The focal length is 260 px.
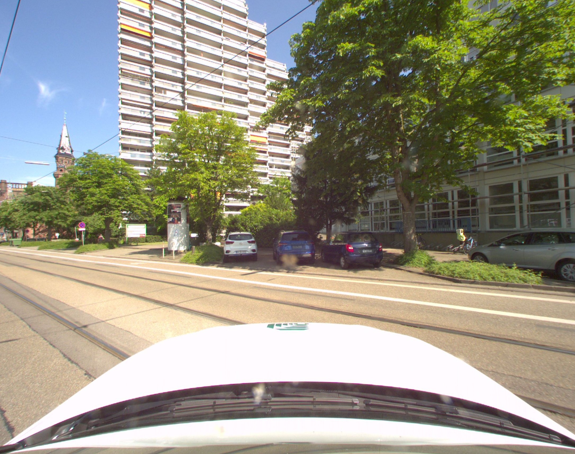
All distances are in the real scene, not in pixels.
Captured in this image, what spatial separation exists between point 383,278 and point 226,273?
18.6ft

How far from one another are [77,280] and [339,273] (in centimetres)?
912

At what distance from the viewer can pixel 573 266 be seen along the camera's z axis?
6944mm

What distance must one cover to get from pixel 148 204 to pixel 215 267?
23.1 metres

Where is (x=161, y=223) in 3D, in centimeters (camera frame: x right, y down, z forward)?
(-1970, -49, 3980)

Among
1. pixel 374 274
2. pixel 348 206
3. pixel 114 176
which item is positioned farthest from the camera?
pixel 114 176

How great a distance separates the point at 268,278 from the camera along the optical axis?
28.4 feet

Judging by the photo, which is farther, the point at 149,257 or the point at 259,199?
the point at 259,199

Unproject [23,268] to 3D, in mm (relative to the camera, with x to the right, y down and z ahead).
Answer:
(-12633, 1968, 12118)

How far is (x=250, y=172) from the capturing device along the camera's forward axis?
661 inches

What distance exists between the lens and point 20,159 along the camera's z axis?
78.4 feet

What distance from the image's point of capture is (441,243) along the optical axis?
675 inches

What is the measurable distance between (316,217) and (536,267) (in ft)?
36.2

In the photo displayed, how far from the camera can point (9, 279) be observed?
9019 millimetres

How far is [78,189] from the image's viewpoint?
25914mm

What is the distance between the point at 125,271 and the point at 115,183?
2109cm

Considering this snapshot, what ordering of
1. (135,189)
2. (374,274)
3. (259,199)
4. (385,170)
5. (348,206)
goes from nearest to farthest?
(374,274)
(385,170)
(348,206)
(135,189)
(259,199)

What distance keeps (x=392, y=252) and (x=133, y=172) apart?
94.4 ft

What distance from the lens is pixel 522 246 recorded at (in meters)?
8.19

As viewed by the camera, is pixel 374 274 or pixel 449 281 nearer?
pixel 449 281

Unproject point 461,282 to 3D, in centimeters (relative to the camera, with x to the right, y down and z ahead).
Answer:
(482, 152, 718)

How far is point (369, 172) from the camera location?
14346 mm

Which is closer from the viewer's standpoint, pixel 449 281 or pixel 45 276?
pixel 449 281
